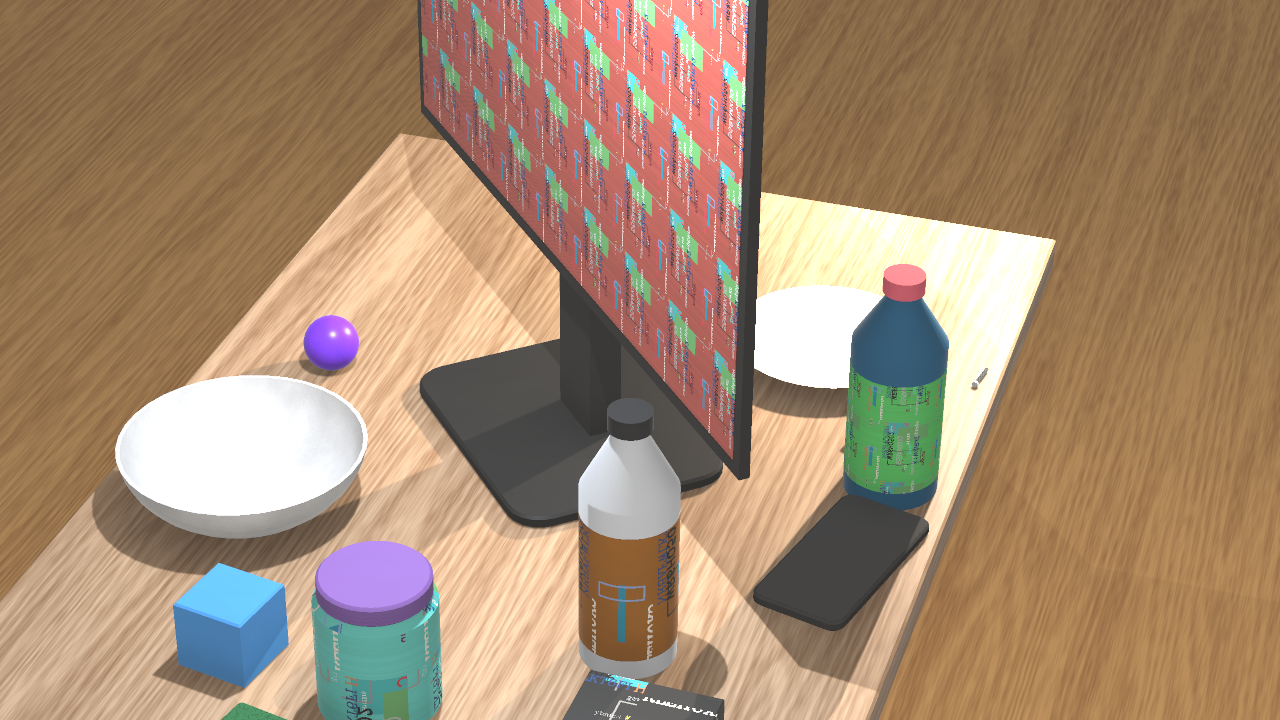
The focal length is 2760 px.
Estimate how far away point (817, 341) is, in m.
2.18
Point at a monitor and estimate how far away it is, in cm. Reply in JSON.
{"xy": [622, 224], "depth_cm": 187.1}
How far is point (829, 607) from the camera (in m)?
1.88
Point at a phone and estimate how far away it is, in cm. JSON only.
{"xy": [841, 562], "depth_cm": 192.5}
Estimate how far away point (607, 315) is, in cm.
193.5
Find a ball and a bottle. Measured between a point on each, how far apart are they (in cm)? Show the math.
Ball: at (331, 342), depth ~ 211.5 cm
Bottle: at (896, 396), depth ~ 194.0 cm
Gap across the image ~ 41.9 cm
Depth gap = 211.5 - 194.0 = 17.5 cm
Distance = sqrt(gap across the image**2 + depth gap**2) = sqrt(41.9**2 + 17.5**2) = 45.4 cm
